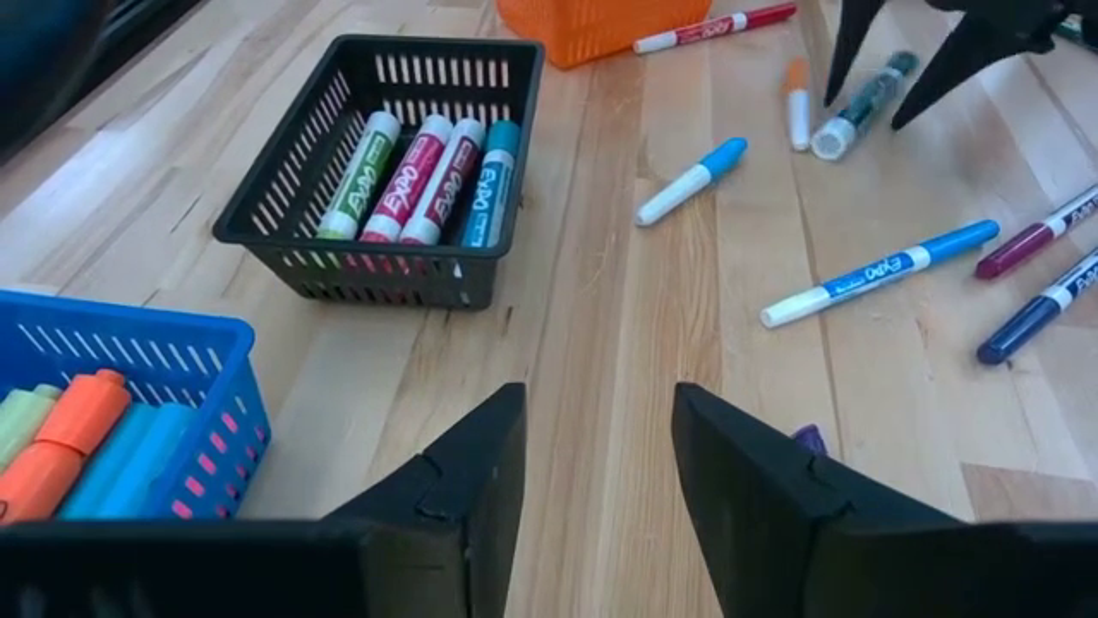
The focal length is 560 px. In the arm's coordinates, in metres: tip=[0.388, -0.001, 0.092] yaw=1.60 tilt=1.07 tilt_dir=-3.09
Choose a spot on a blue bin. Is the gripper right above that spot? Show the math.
Blue bin: pixel (177, 352)
Spot straight below the gripper: (598, 568)
Offset right in the image: about -0.140 m
Offset up in the image: about 0.056 m
Image right, in the arm's axes = (cos(yaw), sin(yaw)) = (cos(1.60), sin(1.60)) = (-0.029, 1.000)
Image up, in the arm's axes = (-sin(yaw), cos(yaw)) = (-1.000, -0.029)
Move = offset right * image right + offset up * image up = -0.140 * (-0.029, 1.000) + 0.056 * (-1.000, -0.029) = (-0.052, -0.142) m
New position = tip + move = (0.388, -0.001) + (-0.052, -0.142) = (0.336, -0.143) m
Length of the move = sqrt((-0.052)^2 + (-0.142)^2) = 0.151 m
Lined up (within 0.02 m)? 0.151 >= 0.02, so no
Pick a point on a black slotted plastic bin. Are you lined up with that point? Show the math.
Black slotted plastic bin: pixel (458, 78)
Spot straight below the gripper: (598, 568)
Offset right in the image: about -0.062 m
Offset up in the image: about 0.236 m
Image right, in the arm's axes = (cos(yaw), sin(yaw)) = (cos(1.60), sin(1.60)) = (-0.029, 1.000)
Image up, in the arm's axes = (-sin(yaw), cos(yaw)) = (-1.000, -0.029)
Move = offset right * image right + offset up * image up = -0.062 * (-0.029, 1.000) + 0.236 * (-1.000, -0.029) = (-0.234, -0.069) m
New position = tip + move = (0.388, -0.001) + (-0.234, -0.069) = (0.154, -0.070) m
Length of the move = sqrt((-0.234)^2 + (-0.069)^2) = 0.244 m
Lined up (within 0.02 m)? 0.244 >= 0.02, so no
